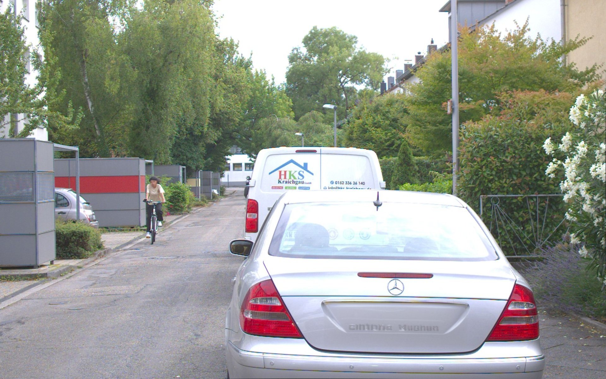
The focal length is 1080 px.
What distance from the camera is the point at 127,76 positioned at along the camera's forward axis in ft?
155

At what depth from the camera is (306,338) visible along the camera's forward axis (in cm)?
543

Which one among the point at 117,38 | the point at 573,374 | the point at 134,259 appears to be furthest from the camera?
the point at 117,38

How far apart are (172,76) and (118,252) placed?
26.0 metres

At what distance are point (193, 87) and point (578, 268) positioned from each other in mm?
38973

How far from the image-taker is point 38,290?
52.2 feet

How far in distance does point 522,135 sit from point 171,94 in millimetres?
37171

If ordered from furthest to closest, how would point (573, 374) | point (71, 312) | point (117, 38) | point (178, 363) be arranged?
point (117, 38), point (71, 312), point (178, 363), point (573, 374)

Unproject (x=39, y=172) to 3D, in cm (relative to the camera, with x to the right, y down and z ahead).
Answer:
(-457, -22, 1891)

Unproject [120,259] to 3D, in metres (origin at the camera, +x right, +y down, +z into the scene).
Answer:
(-3.67, 1.49, 21.96)

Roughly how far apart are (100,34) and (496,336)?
45.0m

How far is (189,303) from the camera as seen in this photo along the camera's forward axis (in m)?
13.5

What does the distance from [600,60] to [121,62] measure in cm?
2822

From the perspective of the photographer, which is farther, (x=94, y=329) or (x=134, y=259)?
(x=134, y=259)

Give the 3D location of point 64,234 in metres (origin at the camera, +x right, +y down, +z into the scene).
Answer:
(-4.47, 0.92, 20.42)

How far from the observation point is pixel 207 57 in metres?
53.8

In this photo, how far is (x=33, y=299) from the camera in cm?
1470

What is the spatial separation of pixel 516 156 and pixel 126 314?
5.95 metres

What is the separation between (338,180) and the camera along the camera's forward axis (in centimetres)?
1335

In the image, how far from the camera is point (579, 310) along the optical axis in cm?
1074

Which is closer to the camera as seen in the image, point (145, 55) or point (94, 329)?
point (94, 329)

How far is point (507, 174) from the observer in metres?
15.0

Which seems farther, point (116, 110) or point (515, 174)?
point (116, 110)
